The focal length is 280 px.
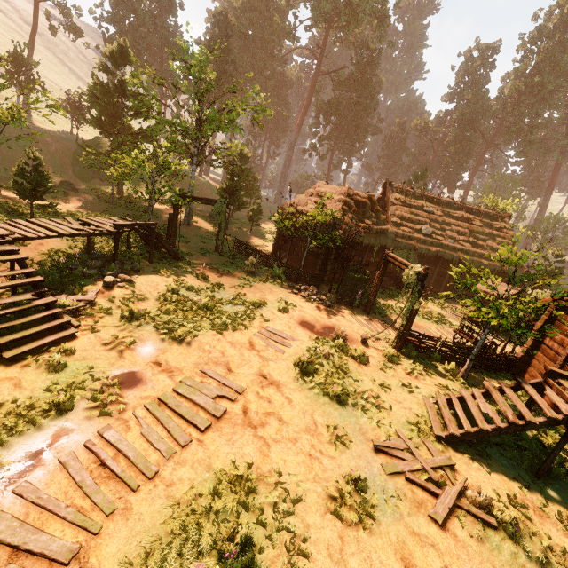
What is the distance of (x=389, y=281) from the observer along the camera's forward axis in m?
21.3

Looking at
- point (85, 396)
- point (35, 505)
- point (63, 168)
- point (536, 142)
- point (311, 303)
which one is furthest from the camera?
point (536, 142)

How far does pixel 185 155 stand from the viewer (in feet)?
120

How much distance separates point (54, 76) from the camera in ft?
230

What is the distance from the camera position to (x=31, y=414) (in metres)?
5.69

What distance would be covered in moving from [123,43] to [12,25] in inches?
3591

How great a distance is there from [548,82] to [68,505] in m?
72.3

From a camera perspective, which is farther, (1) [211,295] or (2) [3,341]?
(1) [211,295]

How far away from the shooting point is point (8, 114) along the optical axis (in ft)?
52.0

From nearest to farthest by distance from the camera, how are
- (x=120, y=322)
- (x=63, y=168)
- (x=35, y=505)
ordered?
(x=35, y=505) < (x=120, y=322) < (x=63, y=168)

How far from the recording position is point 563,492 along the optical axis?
23.0 ft

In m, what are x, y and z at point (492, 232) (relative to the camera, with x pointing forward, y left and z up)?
(25.23, -18.49, 4.53)

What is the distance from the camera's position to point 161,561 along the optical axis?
13.6ft

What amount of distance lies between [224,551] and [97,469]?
2.64m

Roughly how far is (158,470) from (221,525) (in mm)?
1547

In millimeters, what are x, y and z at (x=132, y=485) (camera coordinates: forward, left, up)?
(4910, 2616, -3491)

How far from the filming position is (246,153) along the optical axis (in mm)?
35250

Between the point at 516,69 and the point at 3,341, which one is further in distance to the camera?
the point at 516,69

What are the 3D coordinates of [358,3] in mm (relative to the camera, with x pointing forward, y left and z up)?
(40625, -10728, 40181)

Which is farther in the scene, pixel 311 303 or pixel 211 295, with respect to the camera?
pixel 311 303

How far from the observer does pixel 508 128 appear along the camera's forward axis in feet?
176

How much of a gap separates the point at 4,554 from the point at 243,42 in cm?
6365

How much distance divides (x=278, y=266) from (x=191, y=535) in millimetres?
15126
